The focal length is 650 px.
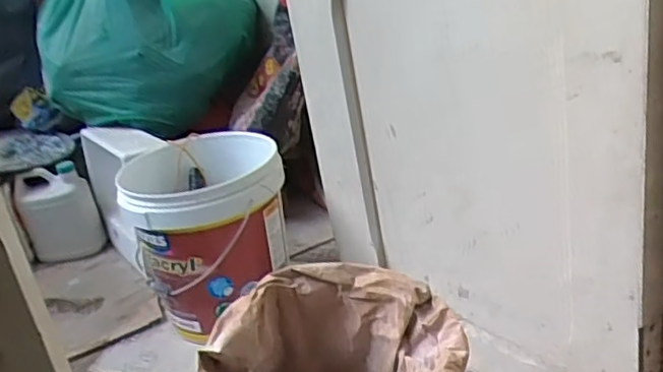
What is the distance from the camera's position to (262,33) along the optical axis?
1.904 meters

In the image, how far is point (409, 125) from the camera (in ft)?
3.356

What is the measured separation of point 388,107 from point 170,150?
509 millimetres

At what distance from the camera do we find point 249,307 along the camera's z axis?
632 millimetres

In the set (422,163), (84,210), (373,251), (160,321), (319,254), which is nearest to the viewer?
(422,163)

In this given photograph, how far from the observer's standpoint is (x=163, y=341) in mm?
1362

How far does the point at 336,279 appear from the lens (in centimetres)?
65.7

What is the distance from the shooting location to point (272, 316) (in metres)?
0.656

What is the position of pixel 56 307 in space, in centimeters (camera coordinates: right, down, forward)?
(-66.4, 29.4, 156.3)

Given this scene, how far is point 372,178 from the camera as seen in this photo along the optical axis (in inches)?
43.40

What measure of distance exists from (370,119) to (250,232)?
1.092 feet

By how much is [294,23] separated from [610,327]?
68.3 cm

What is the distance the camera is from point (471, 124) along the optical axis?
96.7 cm

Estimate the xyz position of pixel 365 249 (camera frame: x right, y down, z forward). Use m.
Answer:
(0.065, 0.122, 1.242)

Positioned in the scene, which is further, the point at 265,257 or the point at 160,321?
the point at 160,321

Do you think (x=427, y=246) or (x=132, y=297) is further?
(x=132, y=297)

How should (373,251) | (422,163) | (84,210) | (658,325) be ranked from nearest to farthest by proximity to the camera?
(658,325), (422,163), (373,251), (84,210)

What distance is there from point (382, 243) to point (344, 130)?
222 millimetres

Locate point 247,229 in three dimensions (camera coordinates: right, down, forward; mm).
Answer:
(-157, 81, 1210)

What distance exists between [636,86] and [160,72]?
1289 mm

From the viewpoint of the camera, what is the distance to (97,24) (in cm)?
167.6

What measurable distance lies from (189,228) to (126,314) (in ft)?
1.397
